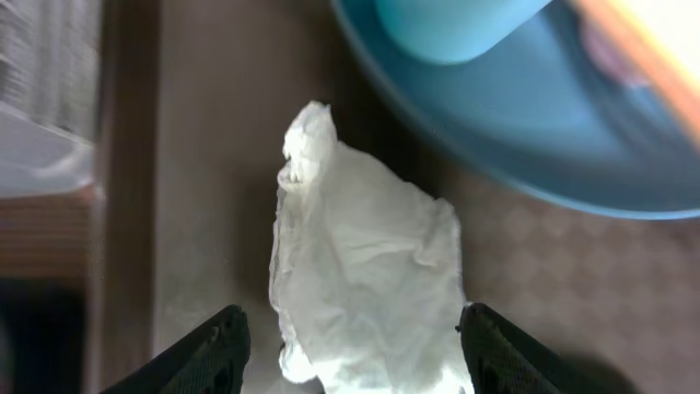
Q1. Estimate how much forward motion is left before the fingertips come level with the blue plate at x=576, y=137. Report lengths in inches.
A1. 3.1in

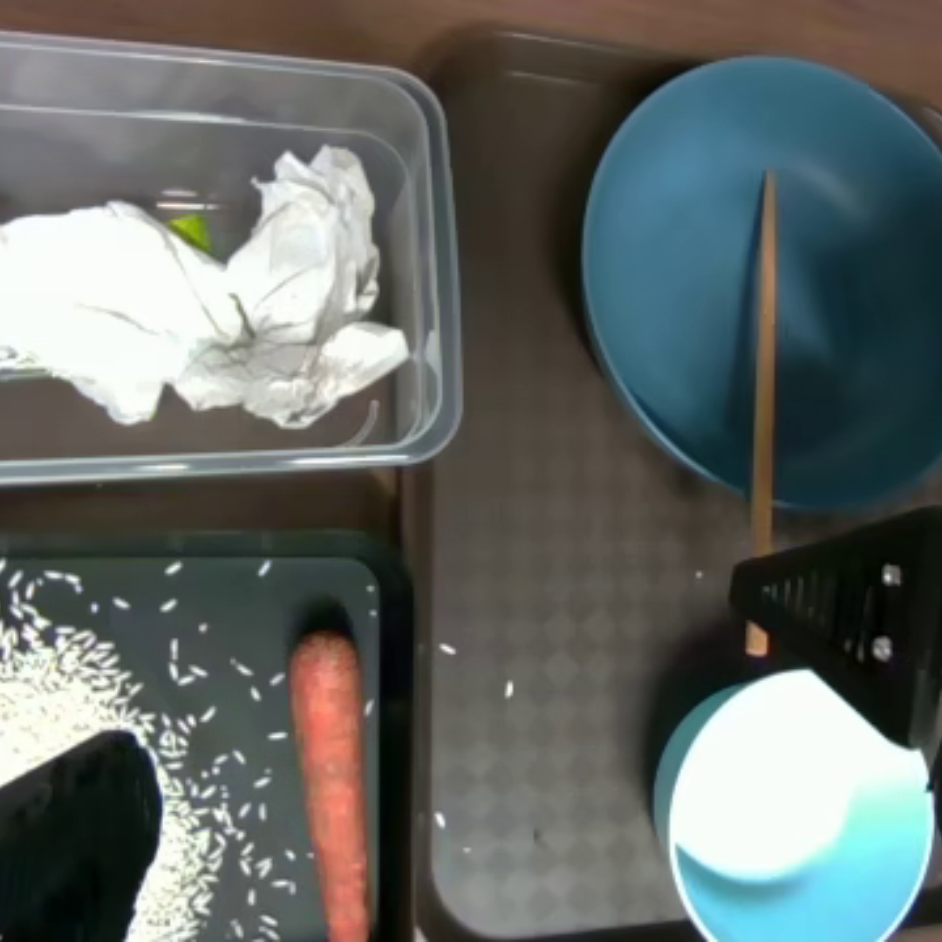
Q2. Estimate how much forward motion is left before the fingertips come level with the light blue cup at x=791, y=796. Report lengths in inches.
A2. 8.5in

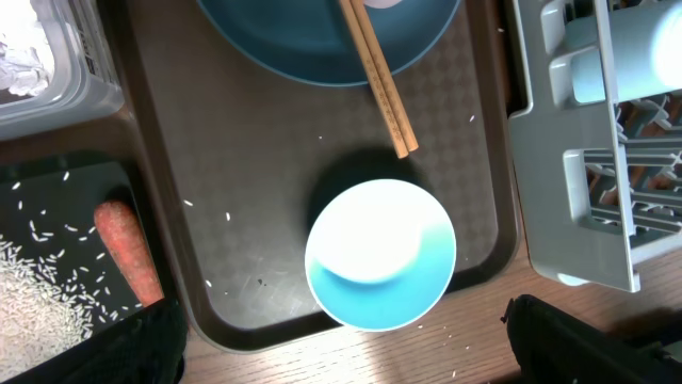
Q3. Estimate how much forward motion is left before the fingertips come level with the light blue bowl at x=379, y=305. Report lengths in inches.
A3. 5.9in

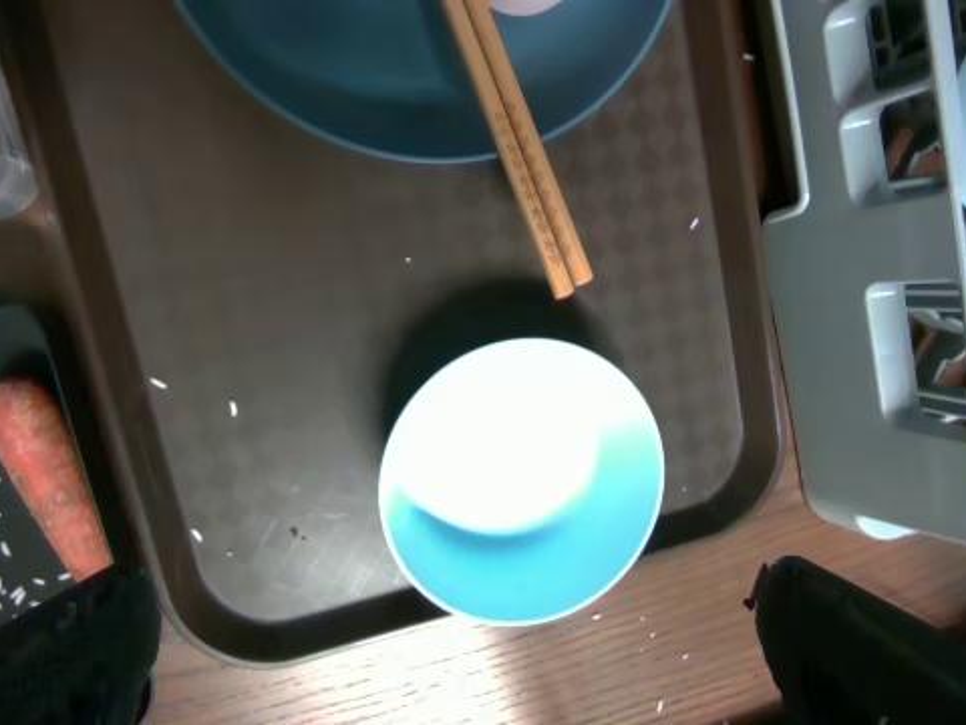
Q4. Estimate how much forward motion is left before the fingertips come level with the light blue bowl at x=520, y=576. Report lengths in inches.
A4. 5.9in

